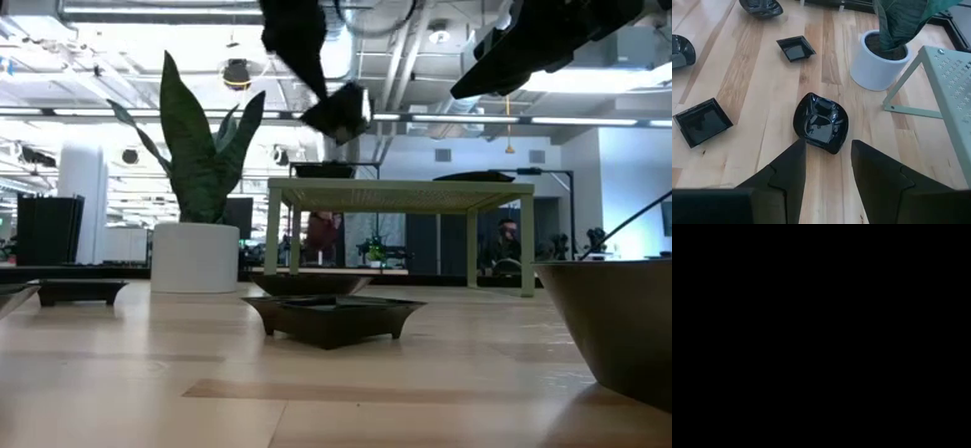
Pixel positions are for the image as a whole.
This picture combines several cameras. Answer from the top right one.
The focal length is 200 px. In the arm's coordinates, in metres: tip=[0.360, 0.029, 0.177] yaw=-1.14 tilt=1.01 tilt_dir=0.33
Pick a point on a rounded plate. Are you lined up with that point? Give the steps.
Rounded plate: at (822, 122)
Going straight down, the gripper lands at: (796, 215)
Offset right in the image ≈ 0.032 m
Offset up in the image ≈ 0.130 m
Image right, in the arm's axes = (cos(yaw), sin(yaw)) = (cos(-1.14), sin(-1.14)) = (0.418, -0.909)
Image up, in the arm's axes = (-sin(yaw), cos(yaw)) = (0.909, 0.418)
Move = offset right × image right + offset up × image up = 0.032 × (0.418, -0.909) + 0.130 × (0.909, 0.418) = (0.132, 0.025) m
Goal = tip + move = (0.360, 0.029) + (0.132, 0.025) = (0.492, 0.054) m
Distance to move = √(0.132² + 0.025²) = 0.134 m
Lined up (within 0.02 m)? 0.134 ≥ 0.02, so no
